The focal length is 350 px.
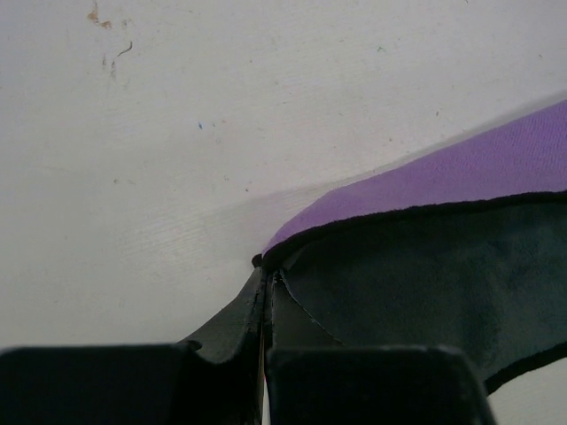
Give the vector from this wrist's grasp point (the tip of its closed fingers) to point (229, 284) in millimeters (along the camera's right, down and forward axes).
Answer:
(-36, 27, 106)

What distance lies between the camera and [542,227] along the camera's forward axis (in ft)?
0.877

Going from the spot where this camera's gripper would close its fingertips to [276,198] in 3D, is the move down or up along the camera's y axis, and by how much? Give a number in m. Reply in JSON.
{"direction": "up", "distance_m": 0.037}

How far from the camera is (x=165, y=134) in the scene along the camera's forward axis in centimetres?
26.9

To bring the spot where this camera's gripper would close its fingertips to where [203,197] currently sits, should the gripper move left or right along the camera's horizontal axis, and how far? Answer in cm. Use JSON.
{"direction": "left", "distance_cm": 5.7}

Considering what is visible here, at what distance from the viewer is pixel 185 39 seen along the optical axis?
0.280m

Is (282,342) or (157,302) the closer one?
(282,342)

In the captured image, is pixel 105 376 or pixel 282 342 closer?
pixel 105 376

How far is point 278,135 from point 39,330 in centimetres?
22.8

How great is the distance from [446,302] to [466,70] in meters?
0.186

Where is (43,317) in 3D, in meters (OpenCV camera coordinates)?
(-0.180, 0.075, 0.250)

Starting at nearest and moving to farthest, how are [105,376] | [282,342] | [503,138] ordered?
[105,376] → [282,342] → [503,138]

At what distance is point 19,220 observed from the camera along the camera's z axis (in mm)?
259

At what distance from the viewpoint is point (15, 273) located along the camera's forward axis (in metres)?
0.254

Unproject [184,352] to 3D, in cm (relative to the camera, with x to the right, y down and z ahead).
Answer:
(-1.1, 1.4, 3.5)

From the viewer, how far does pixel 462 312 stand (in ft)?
0.849

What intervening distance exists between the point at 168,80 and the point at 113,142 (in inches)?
2.60

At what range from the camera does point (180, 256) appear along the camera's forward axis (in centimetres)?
25.7

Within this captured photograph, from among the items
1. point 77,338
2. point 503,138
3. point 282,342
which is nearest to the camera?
point 282,342

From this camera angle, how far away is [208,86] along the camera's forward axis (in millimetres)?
274

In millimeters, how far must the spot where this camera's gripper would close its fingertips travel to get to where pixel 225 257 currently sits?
116

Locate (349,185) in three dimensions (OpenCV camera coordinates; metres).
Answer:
(0.046, -0.023, 0.264)

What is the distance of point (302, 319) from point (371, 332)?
0.619 feet

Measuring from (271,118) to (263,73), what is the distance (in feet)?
0.127

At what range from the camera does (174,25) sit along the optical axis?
281mm

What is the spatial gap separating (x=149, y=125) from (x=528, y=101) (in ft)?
0.995
